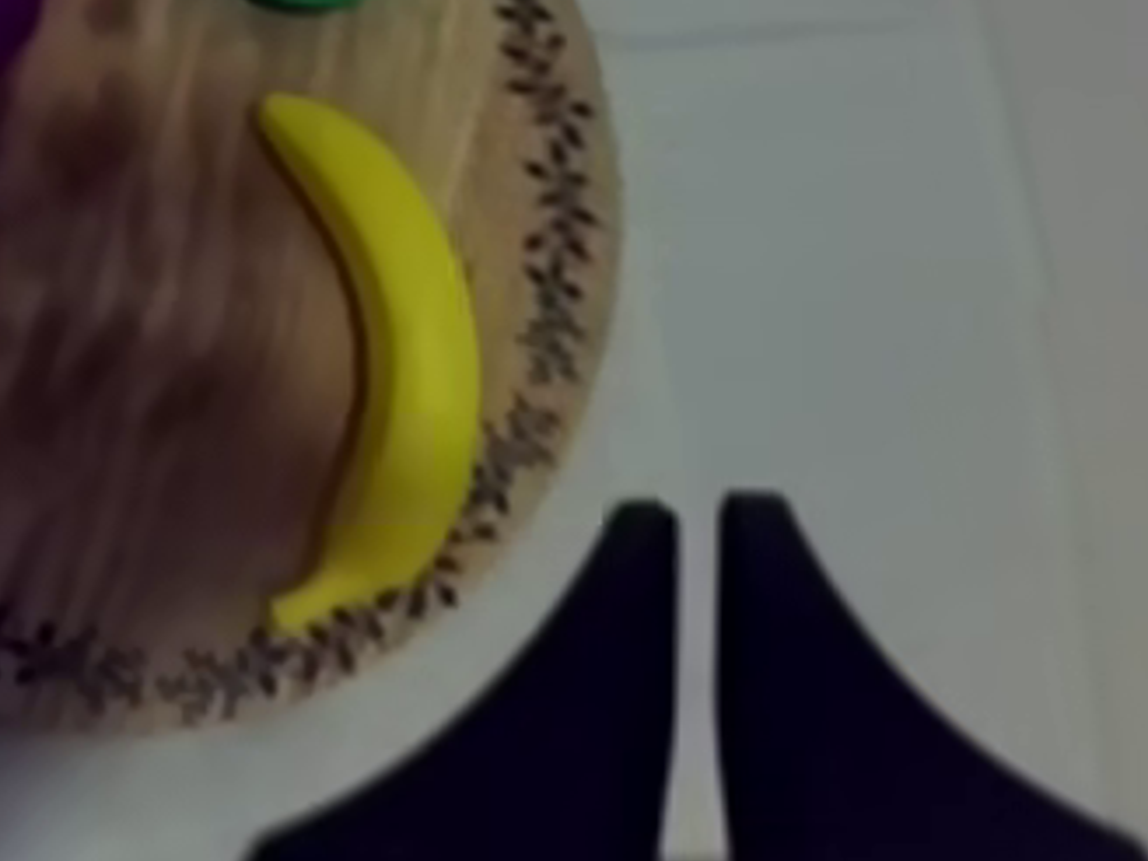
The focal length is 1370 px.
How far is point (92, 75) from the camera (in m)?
0.34
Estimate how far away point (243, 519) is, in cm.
35.0
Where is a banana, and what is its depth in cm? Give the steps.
Pixel: (400, 498)
Opposite edges: (366, 129), (376, 594)
Size in pixels = sqrt((376 - 366)^2 + (594 - 129)^2) = 465 px
Real size: about 12.5 cm
Depth = focal length * real size / size in pixels = 1370 * 12.5 / 465 = 36.8 cm
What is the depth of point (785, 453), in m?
0.47
